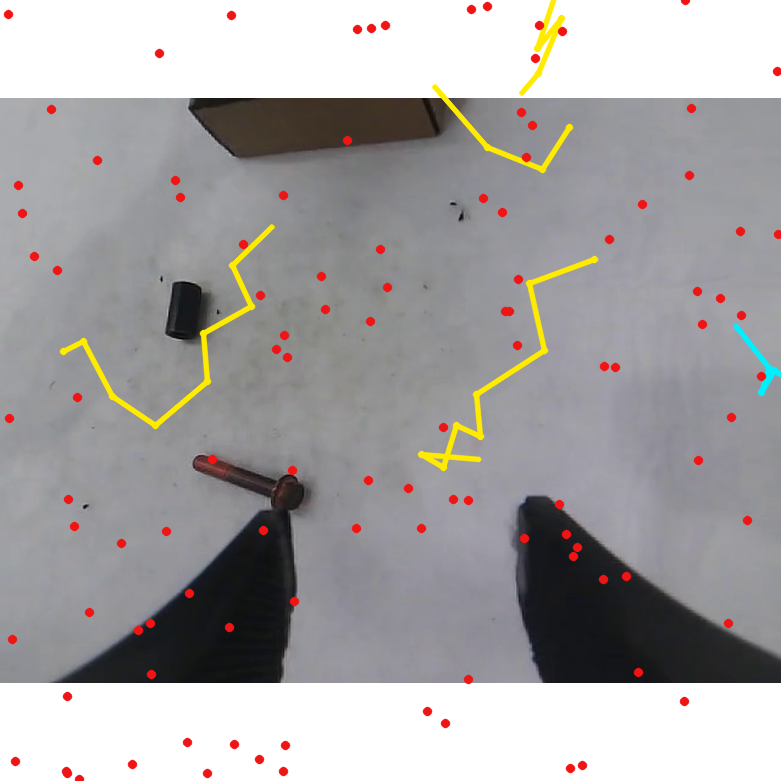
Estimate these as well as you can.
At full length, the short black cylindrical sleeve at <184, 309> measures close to 36 millimetres.
